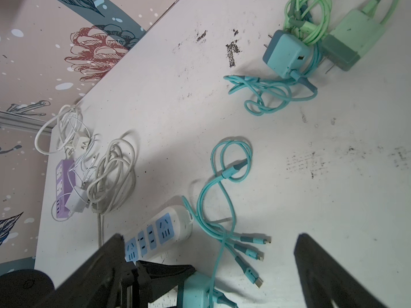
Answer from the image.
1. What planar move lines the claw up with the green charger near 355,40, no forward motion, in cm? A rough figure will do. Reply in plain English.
It needs 15 centimetres to the right and 8 centimetres up.
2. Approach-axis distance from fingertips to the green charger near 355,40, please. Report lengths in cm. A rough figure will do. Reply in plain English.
16 centimetres or so.
